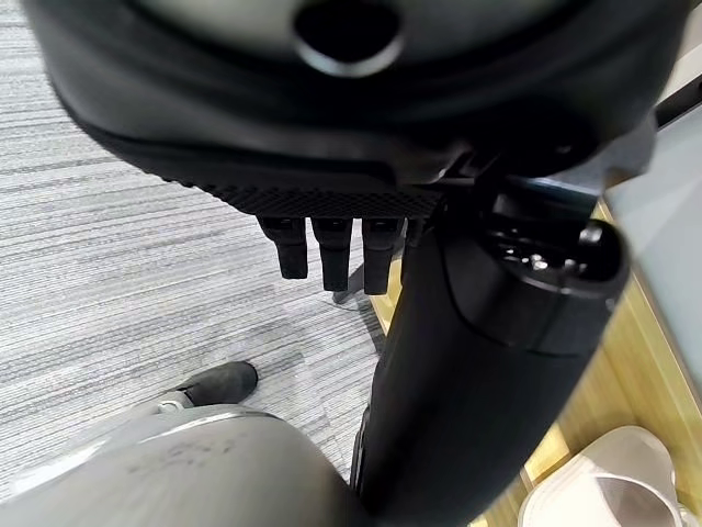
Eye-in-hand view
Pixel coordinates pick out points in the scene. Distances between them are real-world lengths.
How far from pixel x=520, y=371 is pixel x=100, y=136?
0.078 m
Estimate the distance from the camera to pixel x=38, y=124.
0.507 m
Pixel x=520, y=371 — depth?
0.052 m
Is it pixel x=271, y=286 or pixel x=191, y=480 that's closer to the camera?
pixel x=191, y=480
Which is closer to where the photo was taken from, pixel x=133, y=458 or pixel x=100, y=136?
pixel x=100, y=136
